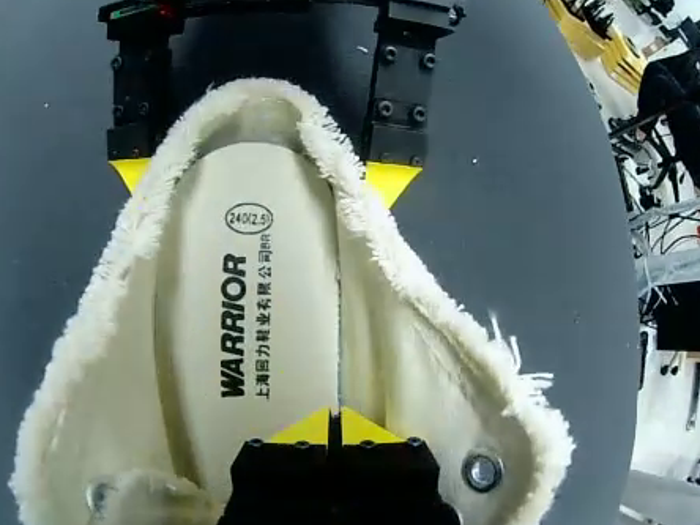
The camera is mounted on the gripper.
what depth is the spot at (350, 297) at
Approx. 109 mm
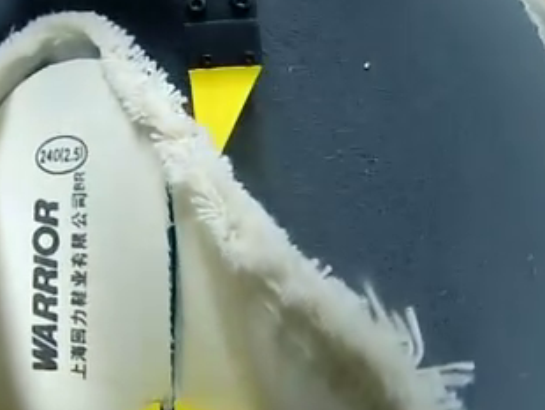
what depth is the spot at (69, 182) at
Approx. 94 mm
